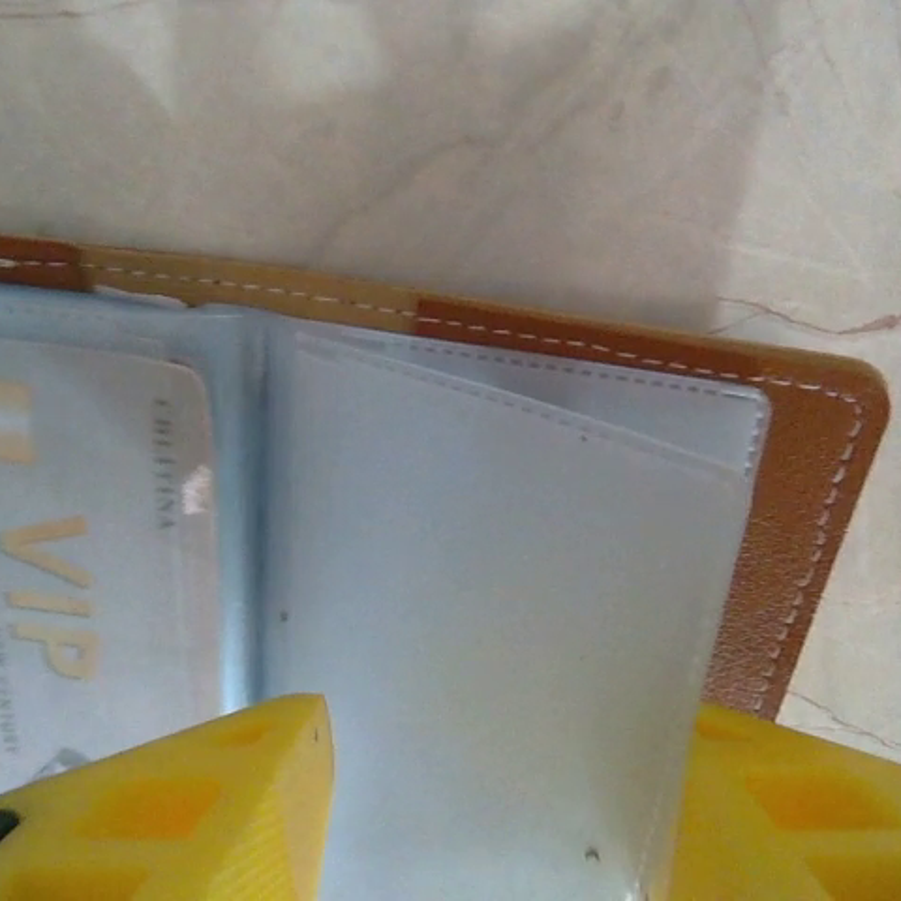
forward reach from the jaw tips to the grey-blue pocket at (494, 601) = 0.7 centimeters
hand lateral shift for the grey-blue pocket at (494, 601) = right: 0.2 centimeters
